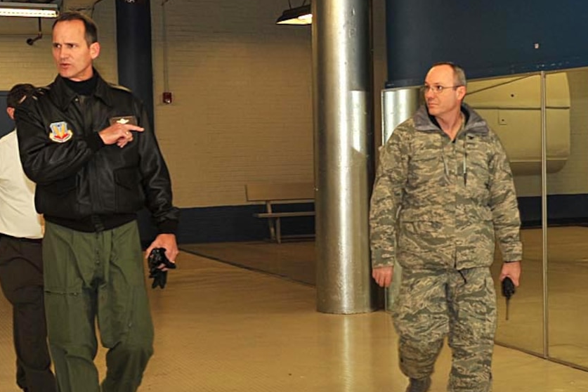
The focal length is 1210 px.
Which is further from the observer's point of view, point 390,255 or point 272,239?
point 272,239

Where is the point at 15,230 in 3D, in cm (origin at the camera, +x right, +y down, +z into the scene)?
(-131, 17, 592)

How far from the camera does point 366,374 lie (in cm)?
698

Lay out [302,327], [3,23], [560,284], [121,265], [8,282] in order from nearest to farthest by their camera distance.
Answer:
[121,265] < [8,282] < [560,284] < [302,327] < [3,23]

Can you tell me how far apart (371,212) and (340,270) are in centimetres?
447

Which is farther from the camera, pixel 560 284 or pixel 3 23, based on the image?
pixel 3 23

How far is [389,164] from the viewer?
516 centimetres

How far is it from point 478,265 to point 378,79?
12.4m

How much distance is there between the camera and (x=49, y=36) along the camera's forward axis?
1680cm

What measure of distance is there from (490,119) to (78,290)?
380cm

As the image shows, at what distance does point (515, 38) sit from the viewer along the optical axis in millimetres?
7744

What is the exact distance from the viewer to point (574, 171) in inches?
279

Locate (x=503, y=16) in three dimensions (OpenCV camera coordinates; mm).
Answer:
(1358, -1163, 7888)

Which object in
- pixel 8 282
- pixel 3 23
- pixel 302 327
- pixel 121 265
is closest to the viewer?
pixel 121 265

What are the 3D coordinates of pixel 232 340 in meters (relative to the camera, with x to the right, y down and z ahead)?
(-0.42, 1.00, 8.42)

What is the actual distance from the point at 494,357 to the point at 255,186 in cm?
983

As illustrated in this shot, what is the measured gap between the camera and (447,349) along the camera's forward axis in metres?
7.85

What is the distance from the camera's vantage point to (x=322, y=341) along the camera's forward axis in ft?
27.0

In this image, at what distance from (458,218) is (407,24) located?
460 cm

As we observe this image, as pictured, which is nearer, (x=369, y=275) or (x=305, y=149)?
(x=369, y=275)

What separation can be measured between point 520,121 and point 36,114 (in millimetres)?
3672

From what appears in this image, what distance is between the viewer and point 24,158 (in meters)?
4.57

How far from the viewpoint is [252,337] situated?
8.53 m
